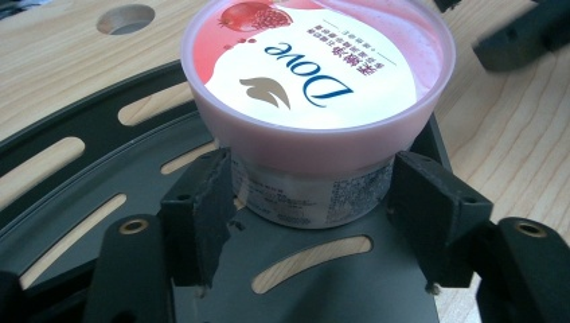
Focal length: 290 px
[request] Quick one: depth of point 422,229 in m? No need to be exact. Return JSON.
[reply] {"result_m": 0.08}
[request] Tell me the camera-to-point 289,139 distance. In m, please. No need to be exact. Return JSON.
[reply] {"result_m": 0.09}
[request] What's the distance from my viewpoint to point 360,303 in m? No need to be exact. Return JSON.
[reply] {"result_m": 0.12}
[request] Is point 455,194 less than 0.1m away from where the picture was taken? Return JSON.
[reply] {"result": true}
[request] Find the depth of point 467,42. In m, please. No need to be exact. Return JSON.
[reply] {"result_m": 0.22}
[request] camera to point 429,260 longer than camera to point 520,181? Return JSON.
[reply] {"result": false}
